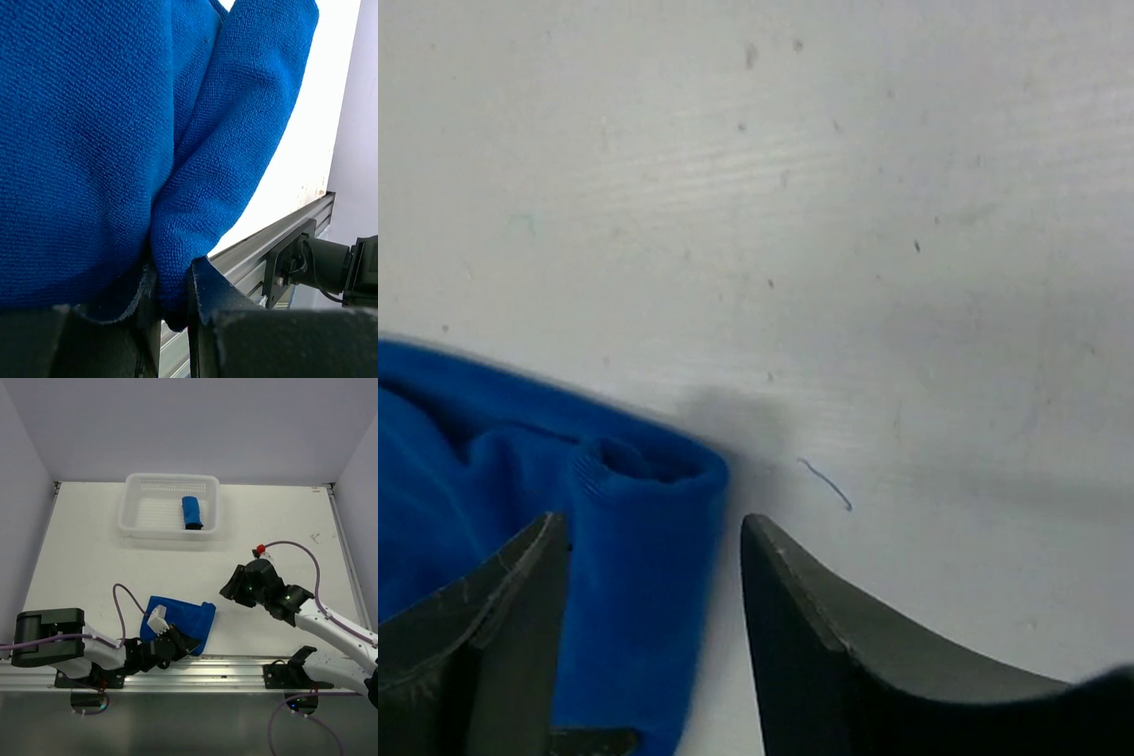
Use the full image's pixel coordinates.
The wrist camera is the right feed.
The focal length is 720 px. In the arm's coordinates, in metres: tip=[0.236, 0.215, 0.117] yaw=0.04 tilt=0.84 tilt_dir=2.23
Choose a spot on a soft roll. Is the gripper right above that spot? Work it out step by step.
Soft roll: at (656, 497)
Going straight down, the gripper lands at: (825, 443)
Offset right in the picture ≈ -0.038 m
Offset up in the picture ≈ -0.013 m
Picture right, in the arm's axes = (cos(yaw), sin(yaw)) = (cos(0.04), sin(0.04)) = (0.999, 0.040)
Picture up, in the arm's axes = (-sin(yaw), cos(yaw)) = (-0.040, 0.999)
Move = offset right * picture right + offset up * picture up = -0.038 * (0.999, 0.040) + (-0.013) * (-0.040, 0.999) = (-0.037, -0.015) m
New position = tip + move = (0.236, 0.215) + (-0.037, -0.015) = (0.199, 0.200) m
Length of the move = sqrt((-0.037)^2 + (-0.015)^2) = 0.040 m
Lined up (within 0.02 m)? 0.040 >= 0.02, so no
